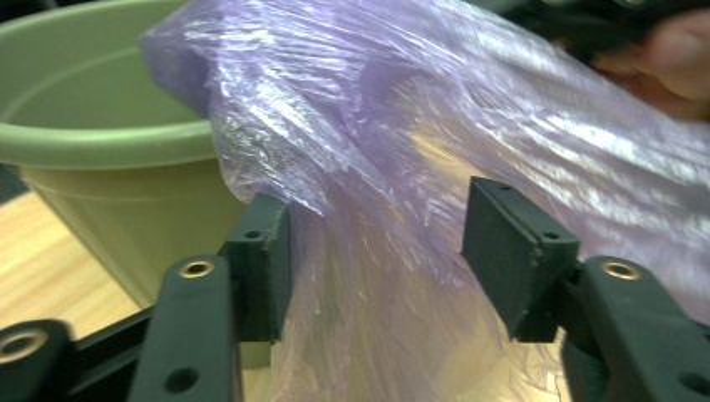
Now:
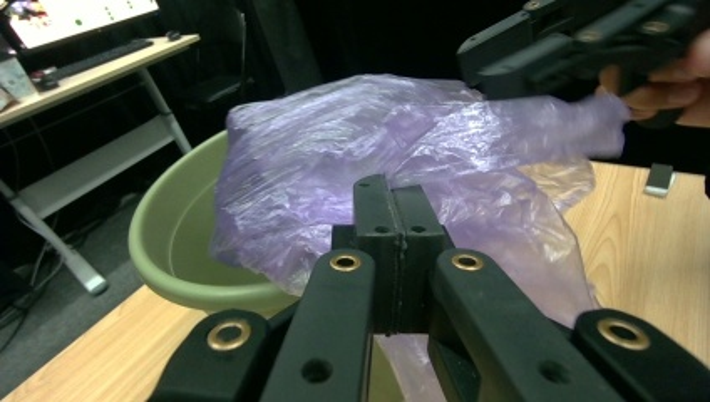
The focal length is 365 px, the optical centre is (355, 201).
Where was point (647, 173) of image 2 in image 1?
hidden
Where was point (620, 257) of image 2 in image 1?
hidden
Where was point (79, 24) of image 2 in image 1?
out of view
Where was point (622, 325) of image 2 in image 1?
on the gripper
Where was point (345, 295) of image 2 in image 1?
on the gripper
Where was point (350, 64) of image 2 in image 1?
hidden
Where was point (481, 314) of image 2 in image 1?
on the gripper
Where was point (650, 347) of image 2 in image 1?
on the gripper
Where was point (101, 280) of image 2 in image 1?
out of view
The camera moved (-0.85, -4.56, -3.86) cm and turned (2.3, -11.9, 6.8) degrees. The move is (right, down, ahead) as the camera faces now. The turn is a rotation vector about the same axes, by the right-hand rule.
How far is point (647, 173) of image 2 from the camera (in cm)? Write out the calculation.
Same point in image 1: hidden, so can't triangulate
Estimated depth ≈ 44.0 cm
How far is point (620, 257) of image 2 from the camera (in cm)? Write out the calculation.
Same point in image 1: hidden, so can't triangulate
Estimated depth ≈ 35.9 cm
